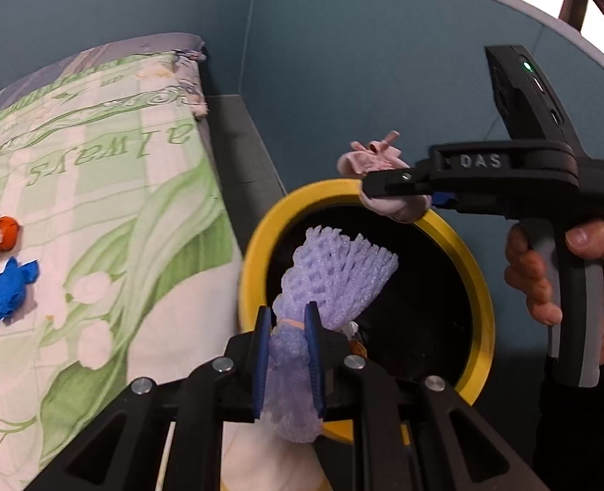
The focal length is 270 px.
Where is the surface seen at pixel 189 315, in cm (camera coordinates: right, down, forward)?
(-10.9, 6.8, 23.5)

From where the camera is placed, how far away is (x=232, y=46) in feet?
3.968

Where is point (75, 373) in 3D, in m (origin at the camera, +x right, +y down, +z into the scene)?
(-0.218, 0.125, 0.162)

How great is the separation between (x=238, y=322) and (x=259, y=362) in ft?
0.576

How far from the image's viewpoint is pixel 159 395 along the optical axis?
6.3cm

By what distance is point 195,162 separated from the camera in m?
0.372

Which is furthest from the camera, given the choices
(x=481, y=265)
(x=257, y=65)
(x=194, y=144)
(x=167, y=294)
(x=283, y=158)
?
(x=257, y=65)

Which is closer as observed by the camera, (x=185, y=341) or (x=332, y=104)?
(x=185, y=341)

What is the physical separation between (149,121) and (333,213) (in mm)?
387

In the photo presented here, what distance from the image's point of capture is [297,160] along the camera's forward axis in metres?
0.901

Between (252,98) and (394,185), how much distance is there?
1.393 m

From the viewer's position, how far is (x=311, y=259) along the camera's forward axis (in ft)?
0.511

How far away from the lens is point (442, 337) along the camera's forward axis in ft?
0.938

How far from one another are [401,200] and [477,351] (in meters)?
0.185

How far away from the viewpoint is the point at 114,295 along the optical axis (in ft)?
0.726

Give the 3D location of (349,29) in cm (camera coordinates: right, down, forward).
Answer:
(12.8, -53.4, 48.3)

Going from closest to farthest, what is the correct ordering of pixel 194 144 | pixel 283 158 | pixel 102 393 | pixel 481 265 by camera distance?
pixel 102 393
pixel 481 265
pixel 194 144
pixel 283 158

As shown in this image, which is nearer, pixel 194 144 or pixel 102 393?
pixel 102 393

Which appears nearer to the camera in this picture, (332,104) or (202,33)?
(332,104)

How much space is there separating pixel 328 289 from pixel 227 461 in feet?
0.595

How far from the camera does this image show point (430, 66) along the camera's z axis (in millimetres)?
339

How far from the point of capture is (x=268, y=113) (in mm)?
1089

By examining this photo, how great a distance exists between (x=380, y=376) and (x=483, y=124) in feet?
1.292
